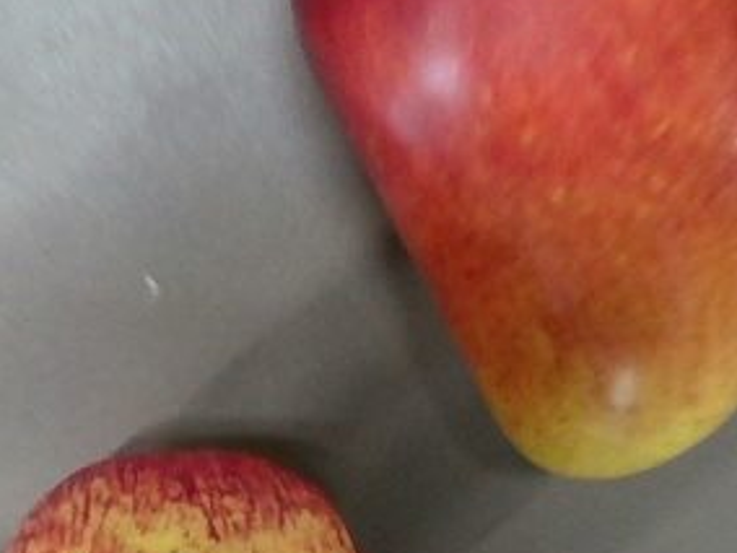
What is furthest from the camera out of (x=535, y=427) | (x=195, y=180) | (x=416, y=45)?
(x=195, y=180)

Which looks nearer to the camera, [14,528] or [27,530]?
[27,530]

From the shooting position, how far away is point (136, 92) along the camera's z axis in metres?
0.175

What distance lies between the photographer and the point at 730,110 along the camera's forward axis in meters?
0.137

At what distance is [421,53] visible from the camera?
136 mm

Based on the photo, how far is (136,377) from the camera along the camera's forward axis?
0.593 ft

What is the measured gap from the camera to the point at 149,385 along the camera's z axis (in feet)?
0.595

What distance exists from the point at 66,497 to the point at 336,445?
0.190ft

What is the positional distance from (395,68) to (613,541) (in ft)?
0.362

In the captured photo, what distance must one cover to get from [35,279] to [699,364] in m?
0.110

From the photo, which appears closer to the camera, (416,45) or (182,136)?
(416,45)

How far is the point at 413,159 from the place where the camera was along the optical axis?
5.63 inches

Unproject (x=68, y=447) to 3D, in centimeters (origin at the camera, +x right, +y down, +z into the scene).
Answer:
(-5.5, 3.2, 18.0)

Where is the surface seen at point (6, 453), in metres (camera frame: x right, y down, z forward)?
(-0.067, 0.033, 0.178)

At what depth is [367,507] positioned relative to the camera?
7.52 inches

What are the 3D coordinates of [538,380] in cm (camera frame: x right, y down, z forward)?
(2.5, 1.5, 15.2)

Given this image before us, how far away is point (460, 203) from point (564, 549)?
0.289 ft

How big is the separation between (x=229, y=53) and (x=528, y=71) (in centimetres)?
6.4

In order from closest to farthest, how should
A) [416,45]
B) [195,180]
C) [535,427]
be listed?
[416,45] → [535,427] → [195,180]

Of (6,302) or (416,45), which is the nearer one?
(416,45)

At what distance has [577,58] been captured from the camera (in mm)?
132

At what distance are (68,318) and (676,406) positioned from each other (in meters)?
0.102

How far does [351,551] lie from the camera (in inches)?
5.85
